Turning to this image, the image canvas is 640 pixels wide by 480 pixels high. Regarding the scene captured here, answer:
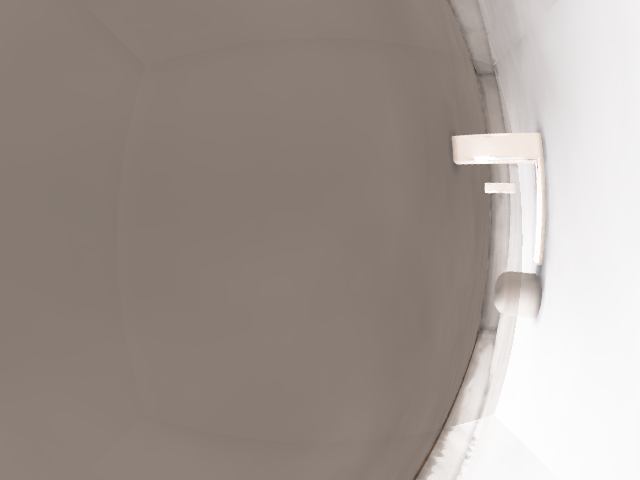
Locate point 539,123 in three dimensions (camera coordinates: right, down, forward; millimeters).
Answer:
(520, -276, 409)

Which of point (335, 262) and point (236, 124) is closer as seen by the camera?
point (236, 124)

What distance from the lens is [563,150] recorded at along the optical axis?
10.22 inches

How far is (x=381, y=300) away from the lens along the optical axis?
27.6 cm

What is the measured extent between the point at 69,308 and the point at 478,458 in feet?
3.566

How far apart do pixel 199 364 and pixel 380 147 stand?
25.0 cm

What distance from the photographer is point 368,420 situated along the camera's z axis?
29.1cm

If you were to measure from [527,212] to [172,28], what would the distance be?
1143 millimetres

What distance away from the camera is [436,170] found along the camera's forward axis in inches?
17.13

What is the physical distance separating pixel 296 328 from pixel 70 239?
5.82 inches

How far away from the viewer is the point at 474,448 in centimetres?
77.0

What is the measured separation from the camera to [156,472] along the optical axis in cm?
8.5

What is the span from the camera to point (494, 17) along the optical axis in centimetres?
63.4

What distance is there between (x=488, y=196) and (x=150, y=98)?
2596 millimetres

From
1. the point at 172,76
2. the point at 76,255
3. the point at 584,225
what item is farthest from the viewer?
the point at 584,225

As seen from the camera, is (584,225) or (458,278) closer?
(584,225)

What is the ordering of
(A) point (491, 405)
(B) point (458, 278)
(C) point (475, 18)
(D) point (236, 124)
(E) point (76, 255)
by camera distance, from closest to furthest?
(E) point (76, 255) → (D) point (236, 124) → (B) point (458, 278) → (A) point (491, 405) → (C) point (475, 18)

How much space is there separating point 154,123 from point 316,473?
34.5cm

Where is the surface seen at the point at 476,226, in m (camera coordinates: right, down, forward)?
(0.750, -0.065, 1.079)

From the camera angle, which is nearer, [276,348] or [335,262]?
[276,348]

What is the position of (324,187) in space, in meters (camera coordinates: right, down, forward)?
(0.003, -0.039, 0.188)

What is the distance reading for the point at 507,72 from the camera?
835 millimetres

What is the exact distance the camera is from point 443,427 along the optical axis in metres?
1.274
